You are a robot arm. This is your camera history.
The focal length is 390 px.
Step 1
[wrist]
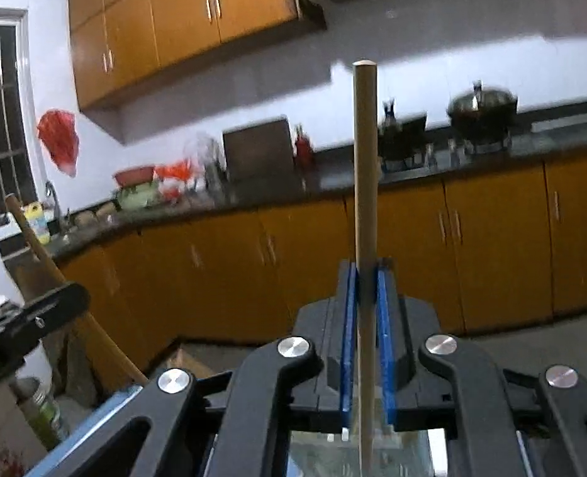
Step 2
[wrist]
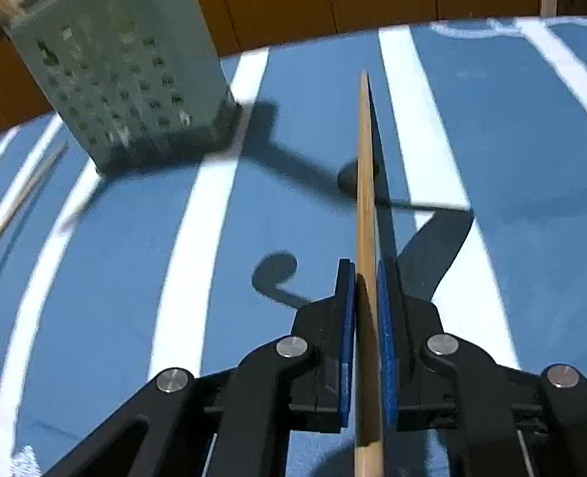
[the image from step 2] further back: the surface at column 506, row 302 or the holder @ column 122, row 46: the holder @ column 122, row 46
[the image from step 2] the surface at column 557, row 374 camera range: 0.06 meters
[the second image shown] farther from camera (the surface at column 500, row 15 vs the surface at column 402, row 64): the surface at column 500, row 15
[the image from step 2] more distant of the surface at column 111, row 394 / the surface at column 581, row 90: the surface at column 581, row 90
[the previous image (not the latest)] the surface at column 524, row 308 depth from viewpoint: 1.37 meters
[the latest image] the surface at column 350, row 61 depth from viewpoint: 0.29 meters
